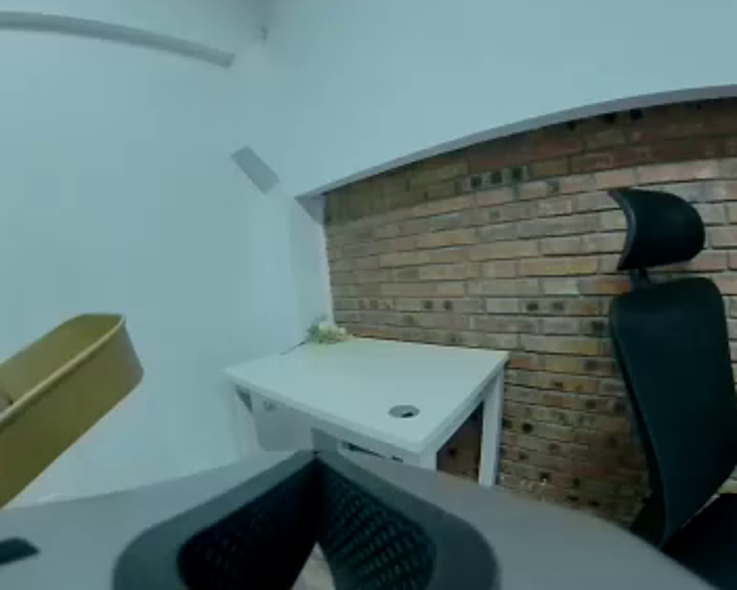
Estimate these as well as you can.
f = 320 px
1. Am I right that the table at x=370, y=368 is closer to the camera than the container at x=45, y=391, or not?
No.
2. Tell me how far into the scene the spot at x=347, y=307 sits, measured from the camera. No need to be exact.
Around 143 cm.
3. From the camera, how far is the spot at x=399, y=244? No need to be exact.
Roughly 123 cm.
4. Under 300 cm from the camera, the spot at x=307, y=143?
Yes.
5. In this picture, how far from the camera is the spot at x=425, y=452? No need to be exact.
Looks like 57 cm.
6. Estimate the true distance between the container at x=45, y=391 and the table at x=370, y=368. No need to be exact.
Just about 90 cm.
